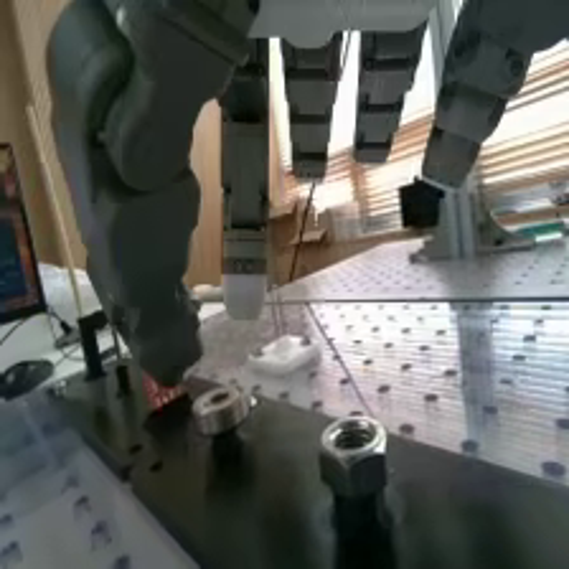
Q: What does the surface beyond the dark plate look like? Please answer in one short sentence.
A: It is a shiny, pale surface dotted with a regular pattern of dark holes.
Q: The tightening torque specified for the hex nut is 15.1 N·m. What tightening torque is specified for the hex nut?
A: 15.1 N·m
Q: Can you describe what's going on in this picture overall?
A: A grey robotic hand reaches down from the top of the view over a dark plate holding metal hardware. Behind it is a shiny work surface with rows of holes, and a window with blinds lets in bright light. Part of a computer screen and a black mouse can be seen on the left.
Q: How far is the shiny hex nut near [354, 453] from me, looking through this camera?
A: 9.2 centimetres from the camera.
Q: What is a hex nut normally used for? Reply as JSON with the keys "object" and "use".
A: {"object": "hex nut", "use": "threading onto a bolt to fasten parts together"}
